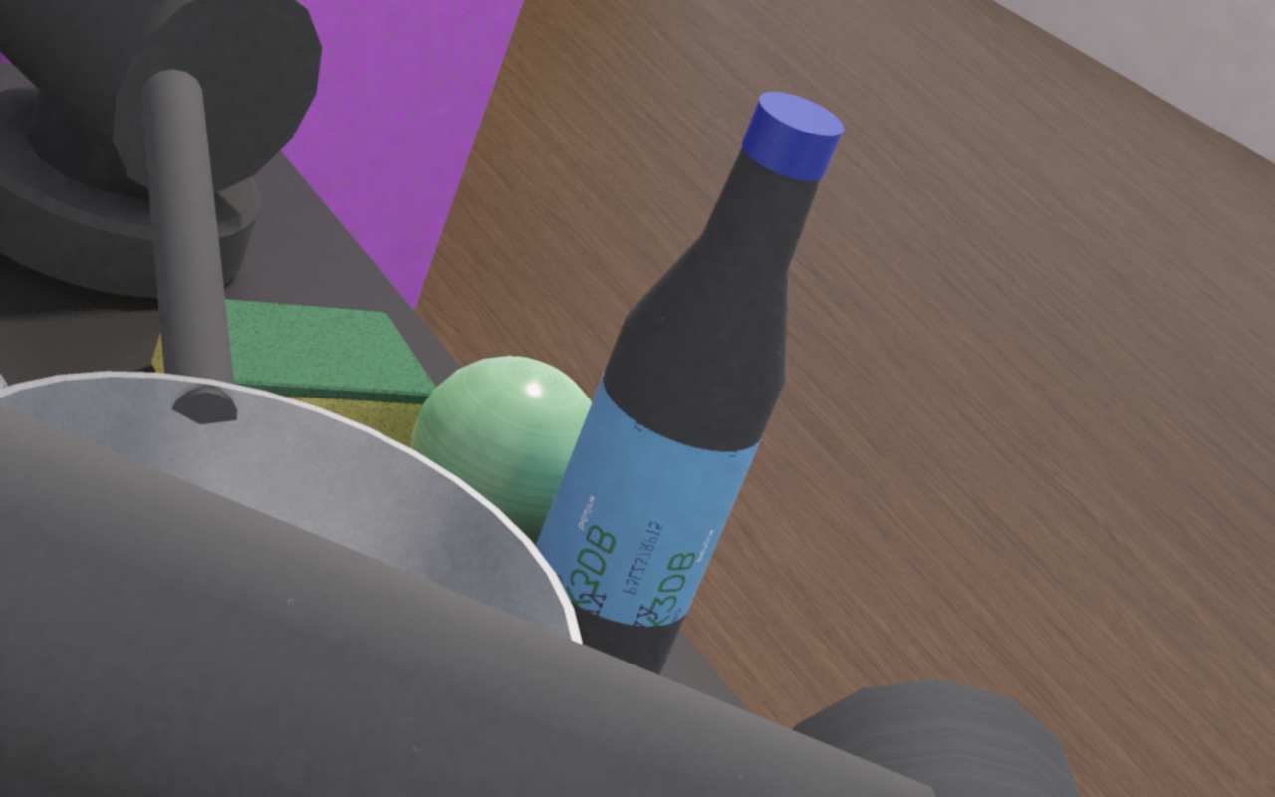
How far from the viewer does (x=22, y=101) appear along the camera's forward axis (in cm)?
120.8

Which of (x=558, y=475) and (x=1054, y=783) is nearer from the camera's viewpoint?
(x=1054, y=783)

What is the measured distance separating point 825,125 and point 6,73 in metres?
0.52

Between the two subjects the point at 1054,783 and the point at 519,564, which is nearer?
the point at 1054,783

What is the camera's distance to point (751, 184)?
3.089 ft

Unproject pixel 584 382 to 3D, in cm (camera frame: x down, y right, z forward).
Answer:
(-1.6, -5.3, 278.6)

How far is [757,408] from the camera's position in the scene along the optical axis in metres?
0.97

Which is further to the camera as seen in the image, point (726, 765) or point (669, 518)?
point (669, 518)

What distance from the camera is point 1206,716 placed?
2636 millimetres

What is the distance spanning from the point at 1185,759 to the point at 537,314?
0.80 meters

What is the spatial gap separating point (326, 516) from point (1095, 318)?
2.57 m

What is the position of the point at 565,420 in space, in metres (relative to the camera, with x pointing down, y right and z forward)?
(0.008, -0.027, 1.056)

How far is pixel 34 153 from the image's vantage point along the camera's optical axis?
1.17m

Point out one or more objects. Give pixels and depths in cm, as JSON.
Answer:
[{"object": "ball", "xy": [505, 433], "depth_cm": 104.7}]

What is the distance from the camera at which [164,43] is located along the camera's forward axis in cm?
110.5

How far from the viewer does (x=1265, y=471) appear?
10.410 ft

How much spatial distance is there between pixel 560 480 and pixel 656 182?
2251 mm

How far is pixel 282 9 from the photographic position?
1134 mm
